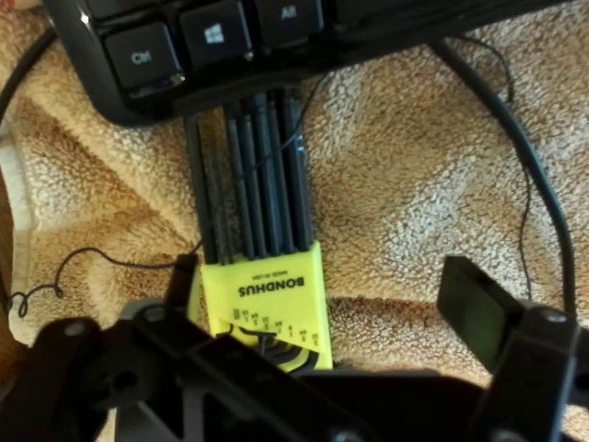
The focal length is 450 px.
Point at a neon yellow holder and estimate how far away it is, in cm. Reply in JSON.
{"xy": [280, 307], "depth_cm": 17.5}
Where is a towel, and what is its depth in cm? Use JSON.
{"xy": [418, 191], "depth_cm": 19.3}
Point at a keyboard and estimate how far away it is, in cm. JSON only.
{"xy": [173, 57], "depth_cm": 14.3}
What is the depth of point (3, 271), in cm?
21.4
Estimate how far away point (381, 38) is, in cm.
15.5
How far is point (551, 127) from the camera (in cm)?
18.9
